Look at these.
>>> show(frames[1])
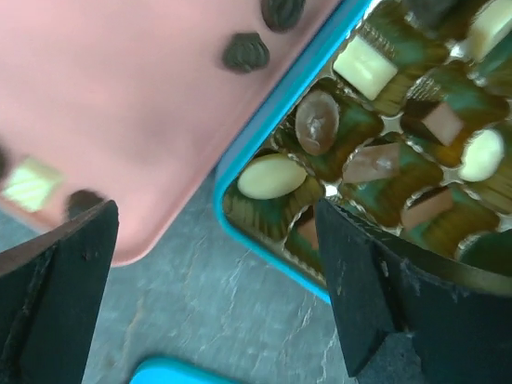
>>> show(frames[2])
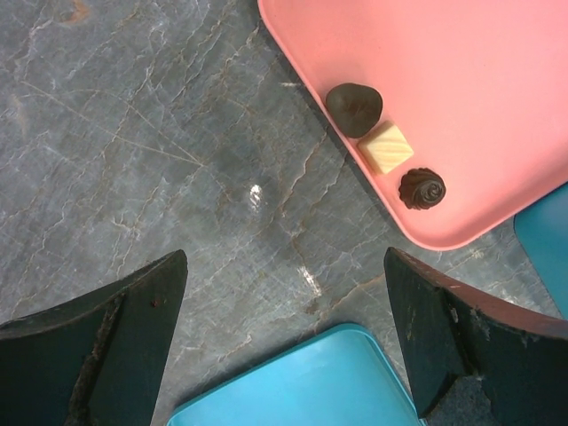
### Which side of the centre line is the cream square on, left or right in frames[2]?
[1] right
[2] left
1

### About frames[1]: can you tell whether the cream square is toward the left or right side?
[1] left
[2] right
2

